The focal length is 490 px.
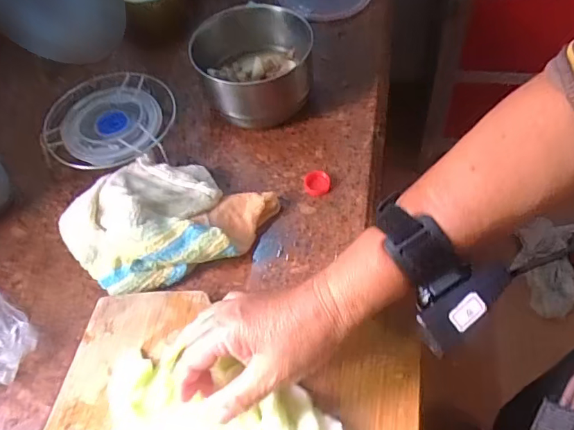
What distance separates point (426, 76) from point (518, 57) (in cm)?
20.7

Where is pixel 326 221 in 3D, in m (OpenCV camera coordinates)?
(0.043, 0.007, 0.521)

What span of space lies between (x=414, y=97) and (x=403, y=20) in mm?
243

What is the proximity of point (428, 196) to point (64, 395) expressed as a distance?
13.36 inches

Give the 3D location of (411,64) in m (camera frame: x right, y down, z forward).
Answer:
(0.297, -0.360, 1.146)

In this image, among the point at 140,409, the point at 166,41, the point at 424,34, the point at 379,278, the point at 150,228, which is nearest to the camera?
the point at 379,278

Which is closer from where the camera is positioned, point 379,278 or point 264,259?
point 379,278

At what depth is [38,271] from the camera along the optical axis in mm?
515

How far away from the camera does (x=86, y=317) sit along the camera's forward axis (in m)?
0.484

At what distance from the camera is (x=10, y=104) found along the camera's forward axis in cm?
69.6

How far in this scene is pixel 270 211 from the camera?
524 millimetres

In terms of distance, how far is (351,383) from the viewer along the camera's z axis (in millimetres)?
396

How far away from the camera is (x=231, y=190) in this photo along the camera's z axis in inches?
21.95

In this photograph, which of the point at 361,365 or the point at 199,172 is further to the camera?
the point at 199,172

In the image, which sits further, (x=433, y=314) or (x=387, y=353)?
(x=387, y=353)

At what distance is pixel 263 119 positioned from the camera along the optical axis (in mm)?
566

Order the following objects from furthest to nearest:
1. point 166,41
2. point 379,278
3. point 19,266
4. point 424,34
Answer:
point 424,34, point 166,41, point 19,266, point 379,278

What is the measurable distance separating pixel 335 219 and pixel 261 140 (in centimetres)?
14.3

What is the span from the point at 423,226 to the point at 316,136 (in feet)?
0.991

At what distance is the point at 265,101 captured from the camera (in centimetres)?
54.1

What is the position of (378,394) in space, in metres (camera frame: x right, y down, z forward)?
(0.073, 0.143, 0.392)

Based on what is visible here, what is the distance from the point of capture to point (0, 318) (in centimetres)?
47.0

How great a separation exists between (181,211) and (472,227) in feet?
0.950
